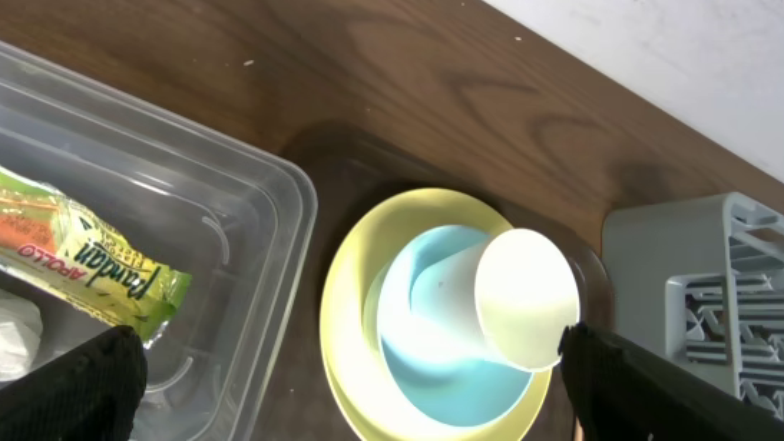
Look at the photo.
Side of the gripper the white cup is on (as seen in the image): right
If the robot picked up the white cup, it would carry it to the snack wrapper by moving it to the left in the frame.
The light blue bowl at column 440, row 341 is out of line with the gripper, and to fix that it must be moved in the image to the left.
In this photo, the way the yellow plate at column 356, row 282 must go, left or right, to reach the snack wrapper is left.
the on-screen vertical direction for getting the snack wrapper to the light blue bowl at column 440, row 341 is down
